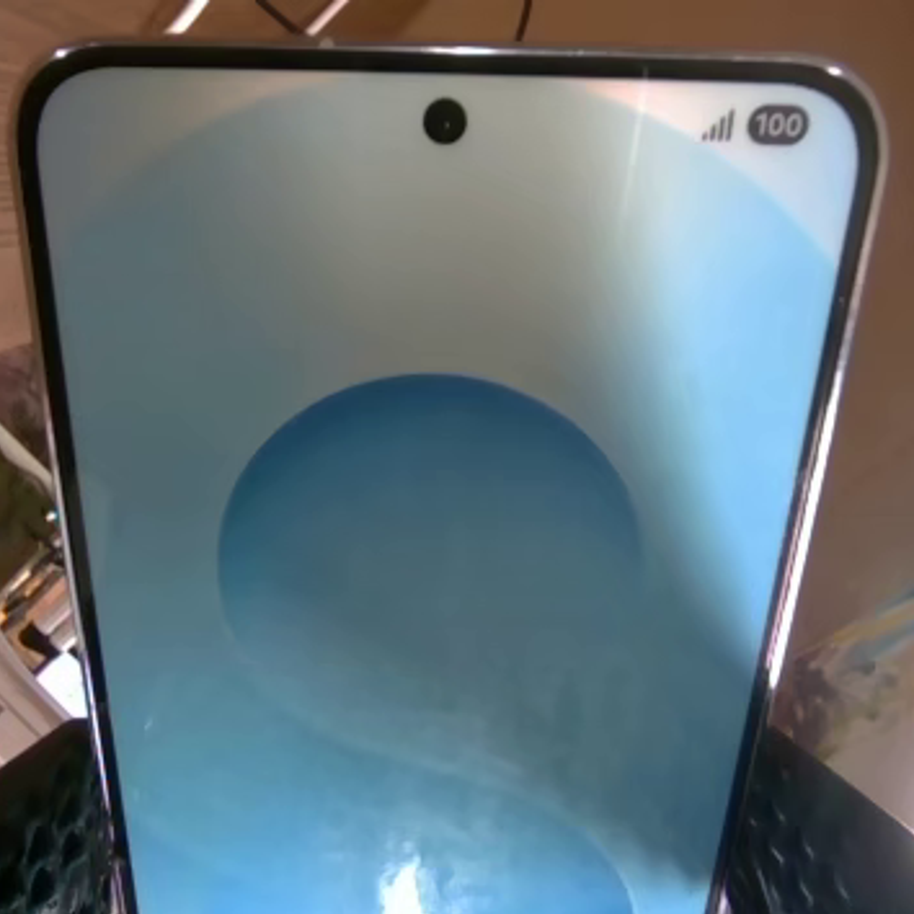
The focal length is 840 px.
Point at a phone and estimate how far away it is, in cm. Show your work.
Location: (447, 280)
Edges: (60, 486), (814, 486)
Size in the image = 814 - 60 = 754 px
True size ≈ 7.0 cm
Distance = focal length * true size / size in the image = 840 * 7.0 / 754 = 7.8 cm
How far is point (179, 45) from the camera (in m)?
0.067
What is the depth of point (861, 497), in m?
0.853
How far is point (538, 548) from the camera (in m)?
0.081
